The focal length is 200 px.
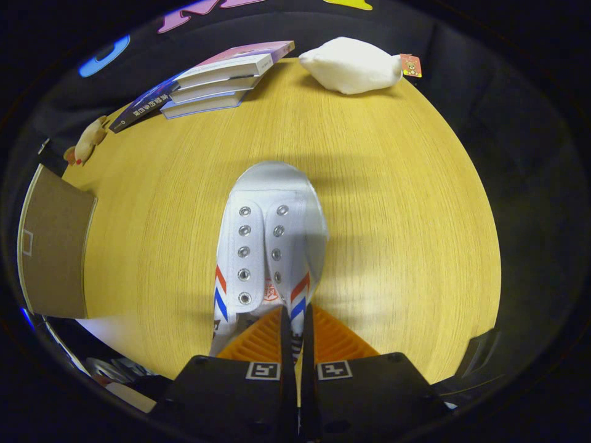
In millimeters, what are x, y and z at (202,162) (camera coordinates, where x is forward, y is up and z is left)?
(244, 94, 127)

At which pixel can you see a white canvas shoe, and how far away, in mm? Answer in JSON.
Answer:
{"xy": [269, 227], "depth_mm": 153}

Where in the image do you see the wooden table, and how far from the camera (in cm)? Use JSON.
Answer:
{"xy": [392, 203], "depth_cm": 20.1}

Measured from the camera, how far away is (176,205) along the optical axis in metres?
0.22

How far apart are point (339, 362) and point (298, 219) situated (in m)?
0.12

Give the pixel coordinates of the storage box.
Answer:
(53,246)

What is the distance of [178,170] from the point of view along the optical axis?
24.3 centimetres

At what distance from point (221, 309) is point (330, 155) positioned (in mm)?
217

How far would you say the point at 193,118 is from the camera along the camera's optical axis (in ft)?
0.95

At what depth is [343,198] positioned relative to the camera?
0.21 m

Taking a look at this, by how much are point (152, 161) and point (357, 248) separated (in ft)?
1.10

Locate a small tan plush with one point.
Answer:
(87, 141)

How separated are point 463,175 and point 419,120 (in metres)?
0.13

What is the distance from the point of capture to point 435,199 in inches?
7.82

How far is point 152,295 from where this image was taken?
181 mm

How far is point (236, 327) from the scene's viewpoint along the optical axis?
12.2 cm

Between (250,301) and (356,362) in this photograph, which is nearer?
(356,362)

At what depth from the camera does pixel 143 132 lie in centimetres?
30.2

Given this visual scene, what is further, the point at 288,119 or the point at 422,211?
the point at 288,119

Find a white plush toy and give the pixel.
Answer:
(352, 64)

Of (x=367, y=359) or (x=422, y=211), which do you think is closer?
(x=367, y=359)

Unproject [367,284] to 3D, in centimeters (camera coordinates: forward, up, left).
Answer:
(17.1, -6.7, -6.7)
